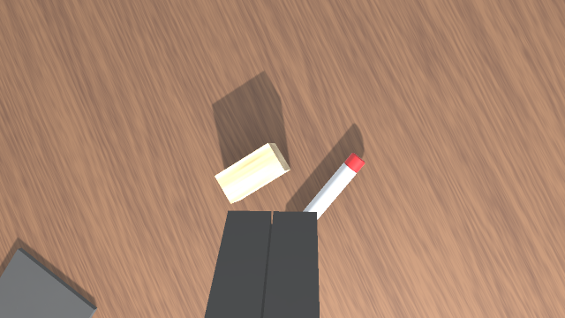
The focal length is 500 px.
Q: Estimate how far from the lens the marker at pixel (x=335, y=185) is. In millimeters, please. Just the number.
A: 454
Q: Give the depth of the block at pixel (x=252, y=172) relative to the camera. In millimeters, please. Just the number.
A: 450
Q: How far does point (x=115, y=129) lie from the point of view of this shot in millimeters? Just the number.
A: 509
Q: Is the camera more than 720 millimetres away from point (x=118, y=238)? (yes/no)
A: No.
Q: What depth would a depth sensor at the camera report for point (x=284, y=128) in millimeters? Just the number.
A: 477
